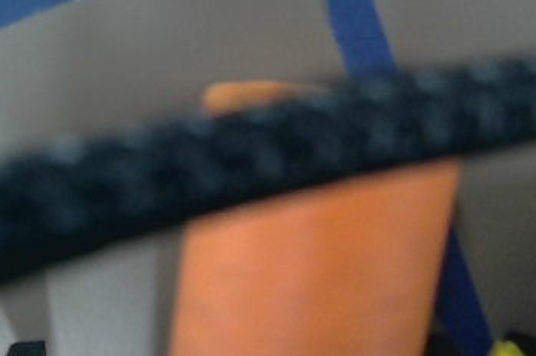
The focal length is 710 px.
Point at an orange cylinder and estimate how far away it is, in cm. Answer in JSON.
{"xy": [307, 287], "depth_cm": 12.2}
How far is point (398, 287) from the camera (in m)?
0.124
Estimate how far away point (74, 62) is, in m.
0.155
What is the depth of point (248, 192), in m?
0.148
